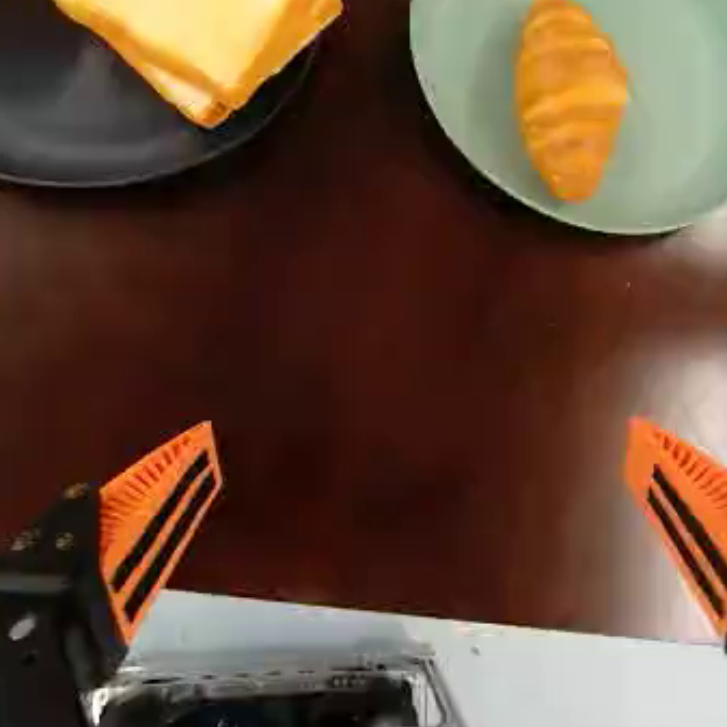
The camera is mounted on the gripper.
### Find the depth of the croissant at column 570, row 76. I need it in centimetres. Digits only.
29.6

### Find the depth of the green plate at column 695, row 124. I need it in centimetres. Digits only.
34.6

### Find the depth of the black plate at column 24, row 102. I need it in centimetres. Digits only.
27.5

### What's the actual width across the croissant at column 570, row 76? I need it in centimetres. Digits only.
6.4

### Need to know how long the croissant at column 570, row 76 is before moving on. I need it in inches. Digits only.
4.9

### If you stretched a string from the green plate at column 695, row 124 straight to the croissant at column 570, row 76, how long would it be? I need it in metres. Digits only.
0.111

